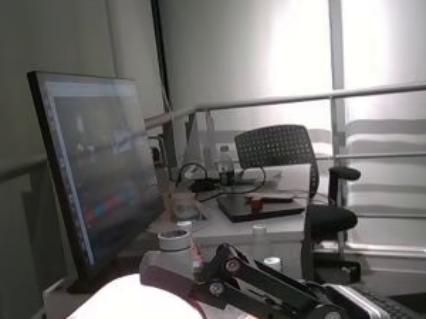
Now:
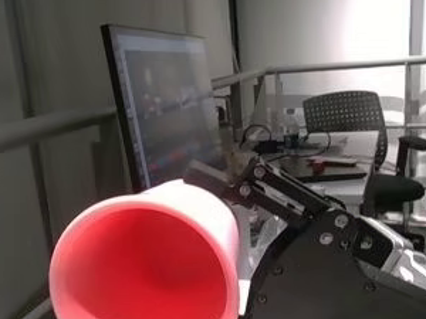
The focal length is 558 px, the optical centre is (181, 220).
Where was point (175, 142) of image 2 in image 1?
[111, 188]
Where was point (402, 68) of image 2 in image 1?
[327, 102]
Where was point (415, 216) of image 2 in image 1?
[349, 243]
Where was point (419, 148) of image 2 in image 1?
[349, 178]
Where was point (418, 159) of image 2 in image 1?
[348, 188]
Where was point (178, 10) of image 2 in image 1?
[106, 51]
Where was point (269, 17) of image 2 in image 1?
[196, 56]
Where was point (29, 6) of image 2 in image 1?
out of view
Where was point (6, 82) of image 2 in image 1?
out of view
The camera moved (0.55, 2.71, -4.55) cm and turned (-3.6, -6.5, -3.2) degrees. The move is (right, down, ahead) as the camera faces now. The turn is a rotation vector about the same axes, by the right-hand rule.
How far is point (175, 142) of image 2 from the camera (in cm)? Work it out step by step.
In image 1: (111, 188)
Lens distortion: small
With the camera's turn undone = (111, 188) rotated by (3.6, 6.5, 3.2) degrees = (177, 151)
Shift in y = 151 − 142 = 9 px, too small to triangulate
Estimated depth ≈ 121.3 cm
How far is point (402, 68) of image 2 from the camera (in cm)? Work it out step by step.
In image 1: (327, 102)
Lens distortion: small
With the camera's turn undone = (327, 102) rotated by (3.6, 6.5, 3.2) degrees = (408, 70)
Shift in x = 408 − 402 = 6 px, too small to triangulate
Estimated depth ≈ 286.6 cm
